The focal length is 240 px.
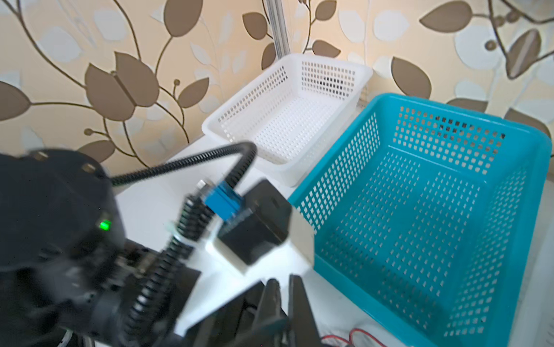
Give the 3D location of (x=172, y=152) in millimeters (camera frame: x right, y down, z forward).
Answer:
(-312, -63, 742)

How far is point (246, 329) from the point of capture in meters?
0.16

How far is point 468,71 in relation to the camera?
43.0 cm

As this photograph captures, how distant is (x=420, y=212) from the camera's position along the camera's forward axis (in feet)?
1.38

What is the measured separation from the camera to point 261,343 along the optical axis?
0.07 meters

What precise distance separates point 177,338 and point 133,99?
60.0cm

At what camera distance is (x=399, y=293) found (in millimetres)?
358

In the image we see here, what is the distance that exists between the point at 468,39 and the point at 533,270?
13.97 inches

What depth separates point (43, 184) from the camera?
0.12 m

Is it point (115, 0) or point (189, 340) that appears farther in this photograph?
point (115, 0)

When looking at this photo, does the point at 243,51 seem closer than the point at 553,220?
No

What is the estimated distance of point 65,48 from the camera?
0.48 metres

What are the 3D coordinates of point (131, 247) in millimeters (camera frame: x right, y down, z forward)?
(-99, 46, 174)

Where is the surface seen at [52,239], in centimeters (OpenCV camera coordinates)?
(-9.2, 2.5, 10.5)

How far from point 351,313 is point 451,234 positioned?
0.20 metres

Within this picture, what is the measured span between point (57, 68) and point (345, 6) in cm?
63.0

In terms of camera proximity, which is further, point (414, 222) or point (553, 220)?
point (414, 222)

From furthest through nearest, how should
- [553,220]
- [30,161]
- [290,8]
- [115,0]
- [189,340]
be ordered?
1. [290,8]
2. [115,0]
3. [553,220]
4. [189,340]
5. [30,161]

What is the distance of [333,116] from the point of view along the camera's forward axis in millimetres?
463

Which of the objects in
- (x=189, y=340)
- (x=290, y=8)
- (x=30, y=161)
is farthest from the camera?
(x=290, y=8)

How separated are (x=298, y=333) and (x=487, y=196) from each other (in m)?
0.48

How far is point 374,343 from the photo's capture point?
0.33 meters

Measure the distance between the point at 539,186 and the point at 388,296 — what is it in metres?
0.23
